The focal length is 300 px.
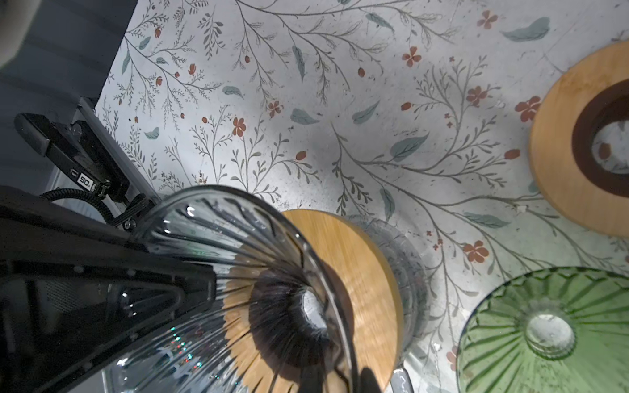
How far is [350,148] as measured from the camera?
25.7 centimetres

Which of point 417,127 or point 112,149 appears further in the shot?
point 112,149

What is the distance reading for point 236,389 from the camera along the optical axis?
0.437 ft

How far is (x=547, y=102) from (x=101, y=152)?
50.0 centimetres

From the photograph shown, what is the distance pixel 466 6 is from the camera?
21.6cm

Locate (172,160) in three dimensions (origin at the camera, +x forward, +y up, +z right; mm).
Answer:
(371, 39, -163)

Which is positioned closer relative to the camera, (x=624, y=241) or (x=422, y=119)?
(x=624, y=241)

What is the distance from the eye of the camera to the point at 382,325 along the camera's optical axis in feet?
0.418

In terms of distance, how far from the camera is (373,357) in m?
0.127

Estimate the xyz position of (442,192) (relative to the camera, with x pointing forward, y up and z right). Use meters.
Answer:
(0.216, 0.003, 0.096)

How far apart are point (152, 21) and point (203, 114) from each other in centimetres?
15.2

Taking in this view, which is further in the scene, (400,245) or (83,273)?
(400,245)

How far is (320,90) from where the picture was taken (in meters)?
0.274

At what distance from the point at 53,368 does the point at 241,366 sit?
66 millimetres

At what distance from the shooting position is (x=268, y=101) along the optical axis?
0.997 feet

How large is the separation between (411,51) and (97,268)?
235 mm

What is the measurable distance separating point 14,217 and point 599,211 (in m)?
0.255

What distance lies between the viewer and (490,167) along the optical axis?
0.659 feet

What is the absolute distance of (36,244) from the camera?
9.8 cm

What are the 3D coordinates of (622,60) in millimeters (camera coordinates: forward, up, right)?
(150, 68, 165)

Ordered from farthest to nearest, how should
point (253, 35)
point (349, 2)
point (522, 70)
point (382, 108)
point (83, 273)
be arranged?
point (253, 35) → point (349, 2) → point (382, 108) → point (522, 70) → point (83, 273)

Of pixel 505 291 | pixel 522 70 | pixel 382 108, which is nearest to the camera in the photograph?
pixel 505 291

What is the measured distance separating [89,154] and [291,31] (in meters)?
0.322
